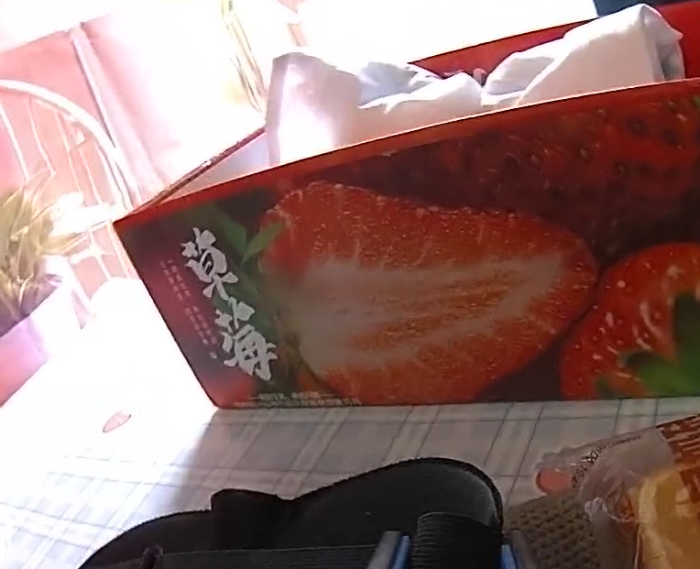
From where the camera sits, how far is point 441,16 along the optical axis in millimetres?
1993

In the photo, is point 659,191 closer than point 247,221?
Yes

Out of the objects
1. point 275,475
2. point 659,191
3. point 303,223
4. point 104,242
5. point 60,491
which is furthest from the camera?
point 104,242

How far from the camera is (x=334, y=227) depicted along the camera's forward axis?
0.947ft

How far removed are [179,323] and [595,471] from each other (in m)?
0.253

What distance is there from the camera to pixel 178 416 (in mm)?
421

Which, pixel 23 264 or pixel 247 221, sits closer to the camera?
pixel 247 221

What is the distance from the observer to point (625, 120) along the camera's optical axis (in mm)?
208

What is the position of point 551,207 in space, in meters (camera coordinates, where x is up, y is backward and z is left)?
(0.029, -0.238, -0.071)

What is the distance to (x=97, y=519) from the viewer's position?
1.161ft

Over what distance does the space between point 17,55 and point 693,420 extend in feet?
2.420

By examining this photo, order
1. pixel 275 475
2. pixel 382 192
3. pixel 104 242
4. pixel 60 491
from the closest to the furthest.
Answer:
pixel 382 192
pixel 275 475
pixel 60 491
pixel 104 242

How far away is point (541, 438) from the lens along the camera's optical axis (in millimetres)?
269

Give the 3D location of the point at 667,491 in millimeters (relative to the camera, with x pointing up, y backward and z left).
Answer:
(-54, -162, -84)

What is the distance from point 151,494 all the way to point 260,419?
7.5cm

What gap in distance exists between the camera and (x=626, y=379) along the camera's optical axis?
26.1 cm

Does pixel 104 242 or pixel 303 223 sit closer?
pixel 303 223

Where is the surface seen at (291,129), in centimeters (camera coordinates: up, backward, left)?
(9.7, -42.1, 3.8)

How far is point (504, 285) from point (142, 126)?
663 millimetres

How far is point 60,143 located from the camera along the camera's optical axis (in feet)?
2.325

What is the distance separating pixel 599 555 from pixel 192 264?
24.4 cm

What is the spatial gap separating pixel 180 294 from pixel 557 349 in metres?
0.199

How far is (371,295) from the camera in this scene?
29.9 centimetres
